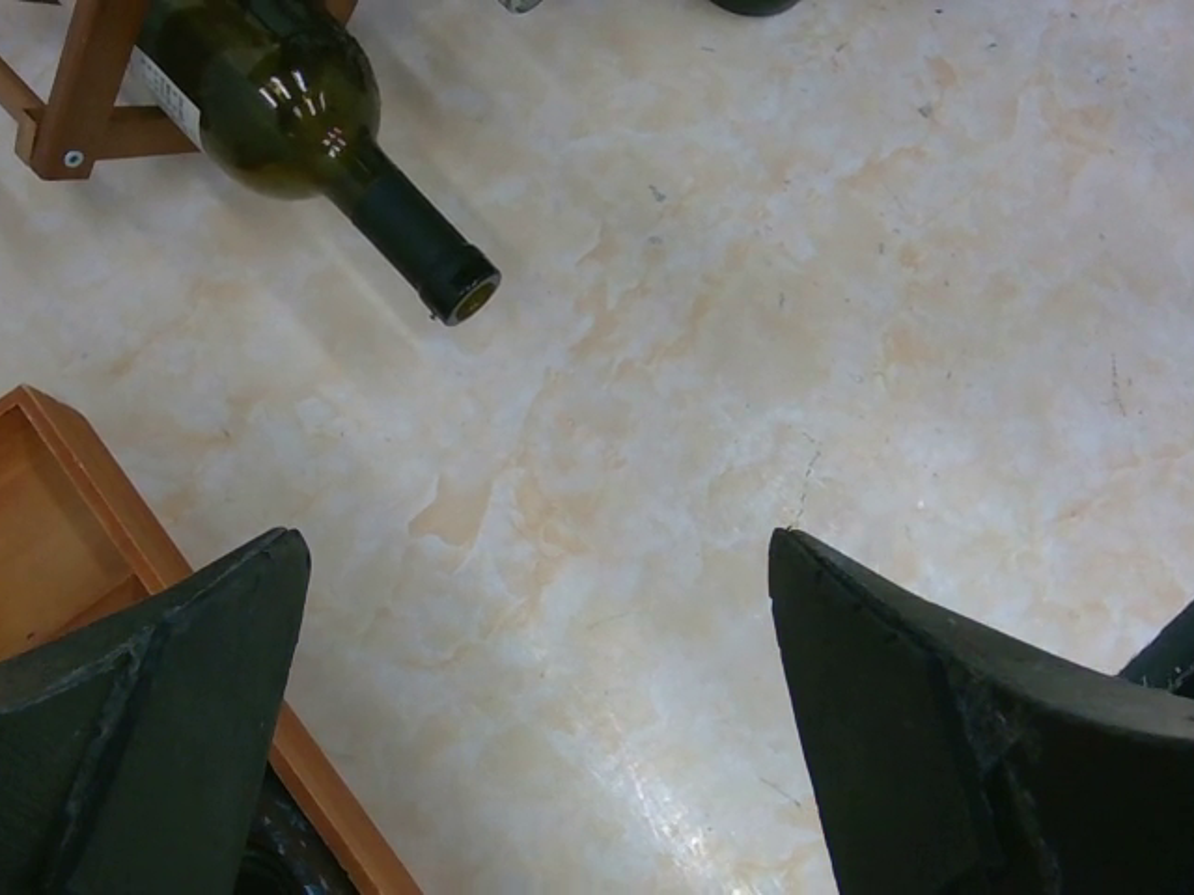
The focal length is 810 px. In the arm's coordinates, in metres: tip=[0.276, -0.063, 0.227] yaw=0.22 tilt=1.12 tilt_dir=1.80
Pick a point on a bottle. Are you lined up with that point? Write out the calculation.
Bottle: pixel (254, 66)
Spot straight below the gripper: (540, 611)
Error right in the picture ≈ -0.105 m
Error up in the picture ≈ 0.189 m
Picture right, in the arm's axes = (cos(yaw), sin(yaw)) = (cos(0.22), sin(0.22)) = (0.976, 0.218)
Picture up, in the arm's axes = (-sin(yaw), cos(yaw)) = (-0.218, 0.976)
Move = error right * picture right + error up * picture up = -0.105 * (0.976, 0.218) + 0.189 * (-0.218, 0.976) = (-0.144, 0.162) m
Goal = tip + move = (0.276, -0.063) + (-0.144, 0.162) = (0.132, 0.099) m
Length of the move = sqrt((-0.144)^2 + 0.162^2) = 0.217 m
Lined up (within 0.02 m)? 0.217 >= 0.02, so no
